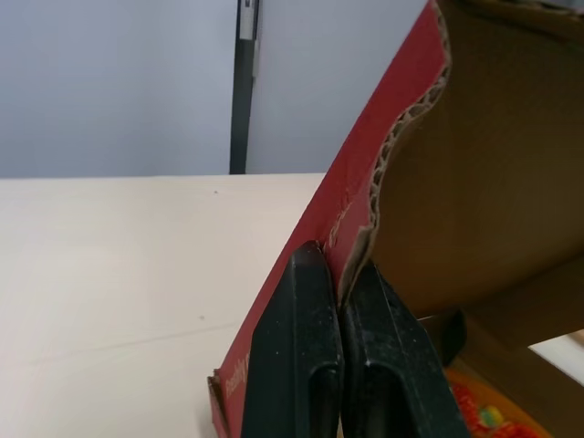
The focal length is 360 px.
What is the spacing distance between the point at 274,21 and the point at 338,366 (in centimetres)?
76.4

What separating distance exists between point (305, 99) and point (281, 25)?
6.30 inches

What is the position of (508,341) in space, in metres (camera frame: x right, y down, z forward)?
(0.172, 0.098, 0.284)

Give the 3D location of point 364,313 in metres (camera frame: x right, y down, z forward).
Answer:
(0.013, 0.017, 0.065)

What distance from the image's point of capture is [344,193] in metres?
0.089

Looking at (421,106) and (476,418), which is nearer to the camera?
(421,106)

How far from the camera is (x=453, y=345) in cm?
30.2

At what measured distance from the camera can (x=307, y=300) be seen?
0.217ft

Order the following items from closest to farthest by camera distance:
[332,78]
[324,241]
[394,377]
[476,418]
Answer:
[394,377] → [324,241] → [476,418] → [332,78]

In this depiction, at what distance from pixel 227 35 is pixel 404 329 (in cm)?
73.4

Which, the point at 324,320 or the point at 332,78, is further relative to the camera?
the point at 332,78

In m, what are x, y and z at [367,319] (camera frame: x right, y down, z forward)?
(0.013, 0.018, 0.065)

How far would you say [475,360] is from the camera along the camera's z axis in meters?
0.302

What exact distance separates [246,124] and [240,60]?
0.130 m

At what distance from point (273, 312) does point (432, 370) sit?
29 mm

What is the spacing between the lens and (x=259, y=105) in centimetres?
78.4

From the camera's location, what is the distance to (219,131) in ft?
2.535

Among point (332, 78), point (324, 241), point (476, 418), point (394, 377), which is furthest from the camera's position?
point (332, 78)

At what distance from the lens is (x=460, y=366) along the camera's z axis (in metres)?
0.304

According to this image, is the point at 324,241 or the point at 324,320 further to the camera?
the point at 324,241

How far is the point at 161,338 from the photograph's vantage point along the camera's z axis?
30.0cm

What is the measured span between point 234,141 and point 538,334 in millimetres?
664

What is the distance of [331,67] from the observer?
31.10 inches
